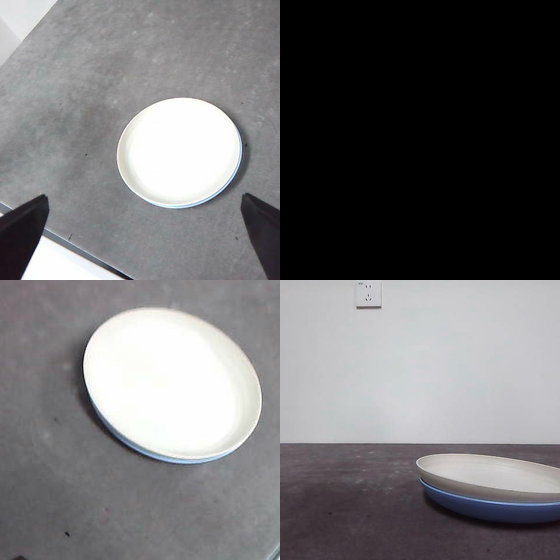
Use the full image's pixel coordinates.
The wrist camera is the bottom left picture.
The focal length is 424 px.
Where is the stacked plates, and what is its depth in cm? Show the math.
Position in the image: (173, 385)
Endpoints: (87, 344), (254, 428)
Apparent size = √((254 - 87)² + (428 - 344)²) = 187 px
Real size ≈ 20.7 cm
Depth = focal length · real size / apparent size = 424 · 20.7 / 187 = 46.9 cm
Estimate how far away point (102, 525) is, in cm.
41.2
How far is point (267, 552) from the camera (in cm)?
44.9
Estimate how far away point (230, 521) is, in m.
0.453
